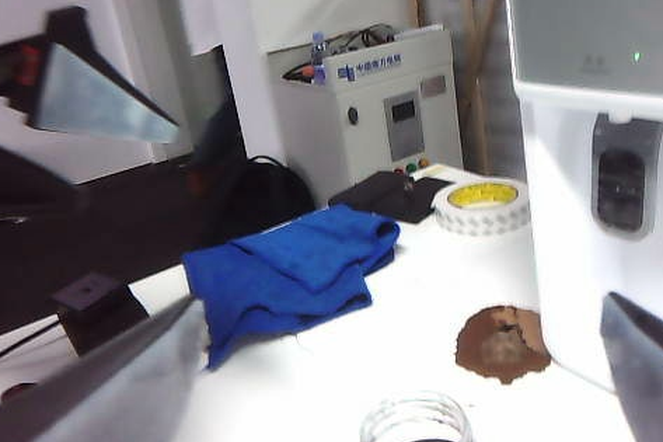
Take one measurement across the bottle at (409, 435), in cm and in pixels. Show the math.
Physical size ~ 4.4 cm
Endpoints: (360, 435), (471, 435)
Size in the image = 471 - 360 = 111 px
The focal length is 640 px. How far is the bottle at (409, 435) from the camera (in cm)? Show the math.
Depth = focal length * physical size / size in the image = 640 * 4.4 / 111 = 25.4 cm
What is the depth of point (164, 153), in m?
3.736
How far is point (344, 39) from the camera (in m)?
2.069
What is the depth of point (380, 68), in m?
1.912
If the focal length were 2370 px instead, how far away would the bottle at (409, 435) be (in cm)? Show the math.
Depth = focal length * physical size / size in the image = 2370 * 4.4 / 111 = 93.9 cm
